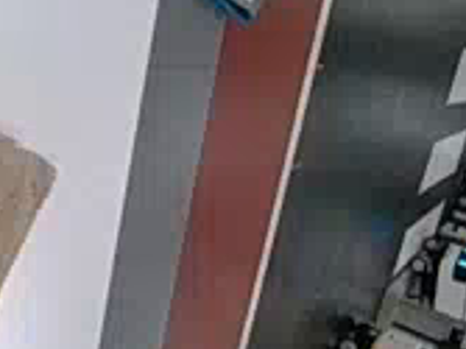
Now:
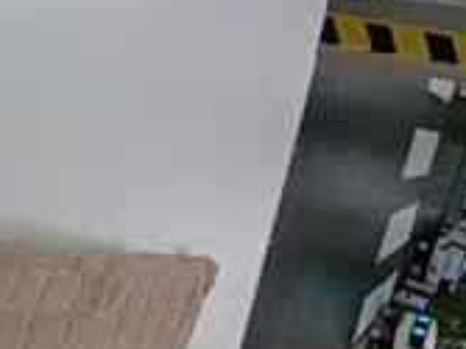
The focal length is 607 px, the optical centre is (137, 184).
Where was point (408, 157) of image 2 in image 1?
[454, 81]
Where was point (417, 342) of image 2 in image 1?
[462, 274]
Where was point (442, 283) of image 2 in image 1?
out of view
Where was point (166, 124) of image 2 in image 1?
out of view
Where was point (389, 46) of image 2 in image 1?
out of view
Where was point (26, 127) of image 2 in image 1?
out of view
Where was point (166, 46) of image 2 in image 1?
out of view
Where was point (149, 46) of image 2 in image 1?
out of view
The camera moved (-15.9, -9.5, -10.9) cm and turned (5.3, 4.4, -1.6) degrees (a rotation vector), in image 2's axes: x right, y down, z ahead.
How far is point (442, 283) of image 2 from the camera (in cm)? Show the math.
In image 1: out of view, so can't triangulate
Estimated depth: about 907.6 cm
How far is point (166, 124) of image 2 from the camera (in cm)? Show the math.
In image 1: out of view, so can't triangulate
Estimated depth: about 38.0 cm
